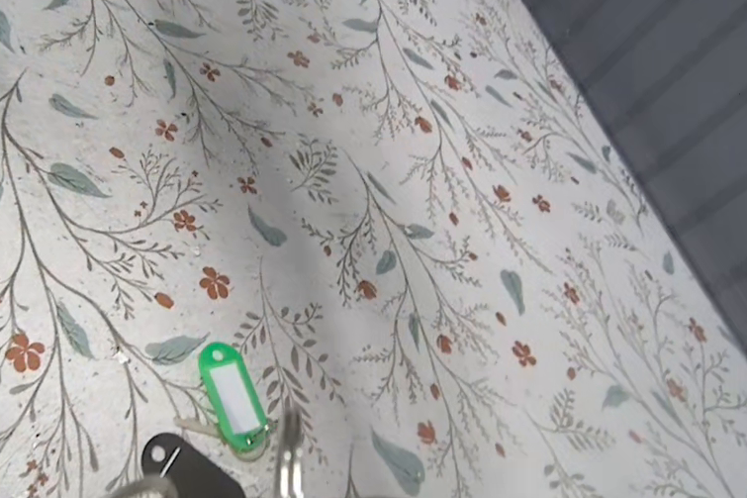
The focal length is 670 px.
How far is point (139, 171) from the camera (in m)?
0.353
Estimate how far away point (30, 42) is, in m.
0.372
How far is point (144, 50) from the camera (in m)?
0.409
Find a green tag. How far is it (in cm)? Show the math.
Pixel: (222, 367)
Edge pixels: (214, 343), (254, 455)
Span in the image = √((254 − 214)² + (455 − 343)²) = 119 px
True span ≈ 5.1 cm
Distance = focal length × true span ÷ span in the image = 670 × 5.1 ÷ 119 = 28.7 cm
